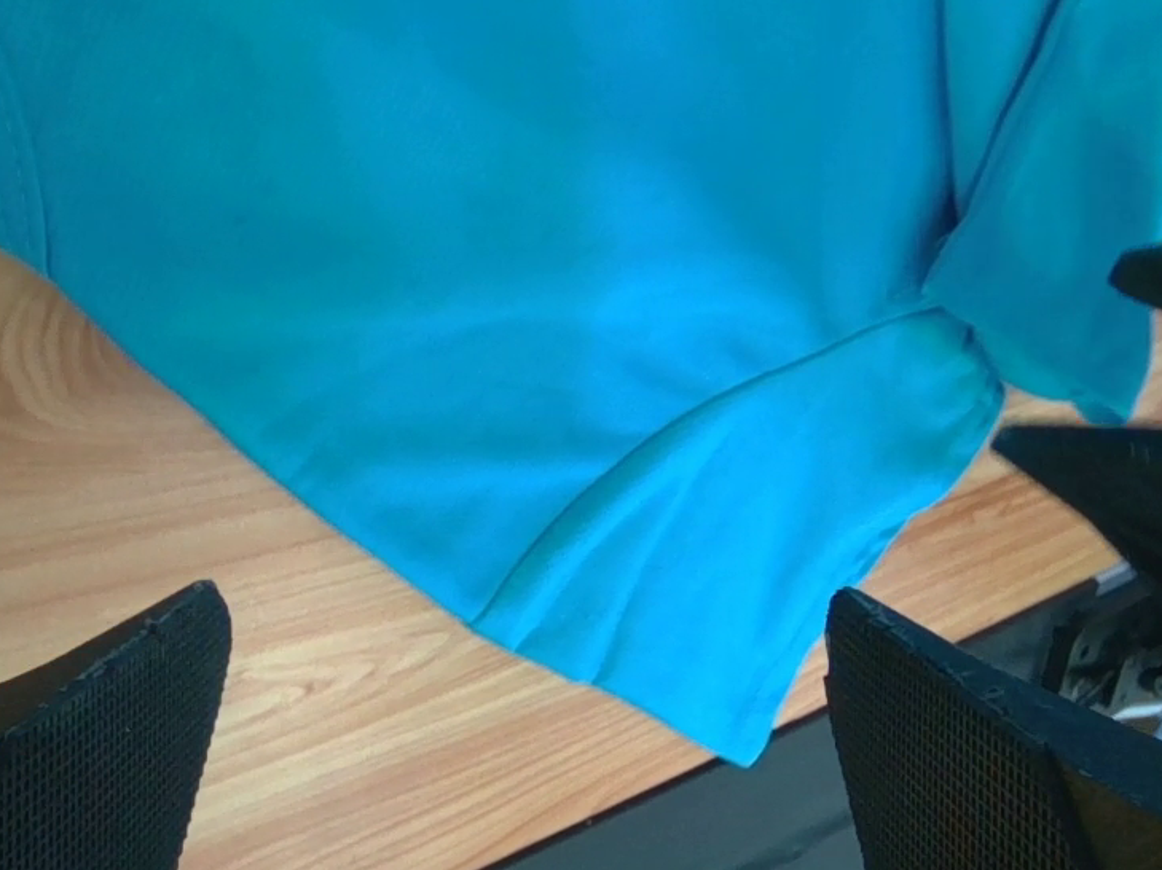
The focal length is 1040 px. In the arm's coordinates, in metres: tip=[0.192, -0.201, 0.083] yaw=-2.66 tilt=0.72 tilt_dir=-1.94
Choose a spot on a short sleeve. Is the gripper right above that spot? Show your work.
Short sleeve: pixel (740, 534)
Going straight down, the gripper lands at: (323, 436)
Error right in the image ≈ 0.116 m
Error up in the image ≈ -0.054 m
Image right, in the arm's axes = (cos(yaw), sin(yaw)) = (cos(-2.66), sin(-2.66)) = (-0.886, -0.463)
Image up, in the arm's axes = (-sin(yaw), cos(yaw)) = (0.463, -0.886)
Move = error right * image right + error up * image up = 0.116 * (-0.886, -0.463) + (-0.054) * (0.463, -0.886) = (-0.128, -0.006) m
Goal = tip + move = (0.192, -0.201) + (-0.128, -0.006) = (0.064, -0.207) m
Length of the move = sqrt((-0.128)^2 + (-0.006)^2) = 0.128 m
Lined up (within 0.02 m)? 0.128 >= 0.02, so no
